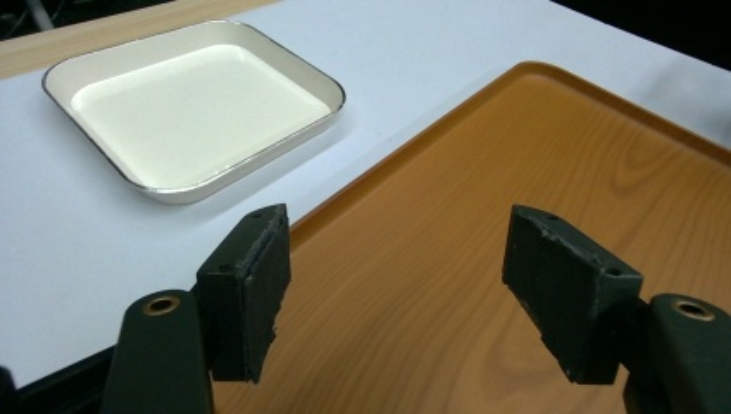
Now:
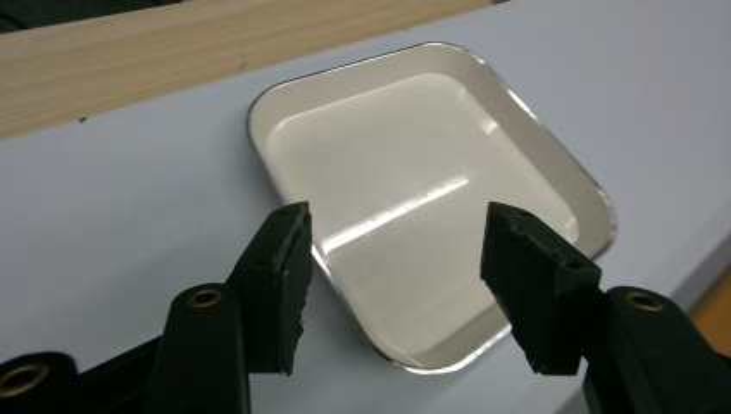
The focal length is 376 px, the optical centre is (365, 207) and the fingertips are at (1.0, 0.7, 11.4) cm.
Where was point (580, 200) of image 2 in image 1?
[330, 95]
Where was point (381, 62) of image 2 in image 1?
[169, 38]
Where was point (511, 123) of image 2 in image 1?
[281, 64]
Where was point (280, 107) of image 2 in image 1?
[80, 78]
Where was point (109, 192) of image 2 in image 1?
out of view
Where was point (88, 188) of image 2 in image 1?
out of view
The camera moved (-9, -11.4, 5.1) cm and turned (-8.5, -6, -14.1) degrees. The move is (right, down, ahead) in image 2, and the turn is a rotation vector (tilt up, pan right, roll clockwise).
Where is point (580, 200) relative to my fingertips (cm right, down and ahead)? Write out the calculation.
In image 1: (330, 95)
Lens distortion: small
With the camera's turn undone = (330, 95) rotated by (8.5, 6, 14.1) degrees = (405, 31)
Shift in x = 405 - 580 = -175 px
Pixels from centre = 405 - 365 = 40 px
Depth = (focal length * move right - pixels from centre * move ahead) / shift = (376 * (-9) - 40 * 5.1) / (-175) = (-3384 - 204) / (-175) = -3588 / (-175) = 20.5 cm
Right of the camera = (x - centre x) * depth / focal length = (580 - 365) * 20.5 / 376 = 11.7 cm
Down from the camera = (y - centre y) * depth / focal length = (200 - 207) * 20.5 / 376 = -0.4 cm
Offset = (right, down, depth) - fingertips = (11.7, -0.4, 20.5) - (1.0, 0.7, 11.4) = (10.7, -1.1, 9.1) cm
Between the fingers? no
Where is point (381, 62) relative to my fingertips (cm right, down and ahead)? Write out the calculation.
In image 1: (169, 38)
Lens distortion: small
With the camera's turn undone = (169, 38) rotated by (8.5, 6, 14.1) degrees = (256, -66)
Shift in y = -66 - 62 = -128 px
Pixels from centre = -66 - 207 = -273 px
Depth = (focal length * move down - pixels from centre * move ahead) / shift = (376 * (-11.4) - (-273) * 5.1) / (-128) = (-4286.4 - (-1392.3)) / (-128) = -2894.1 / (-128) = 22.6 cm
Right of the camera = (x - centre x) * depth / focal length = (381 - 365) * 22.6 / 376 = 1.0 cm
Down from the camera = (y - centre y) * depth / focal length = (62 - 207) * 22.6 / 376 = -8.7 cm
Offset = (right, down, depth) - fingertips = (1.0, -8.7, 22.6) - (1.0, 0.7, 11.4) = (0.0, -9.4, 11.2) cm
Between the fingers? no
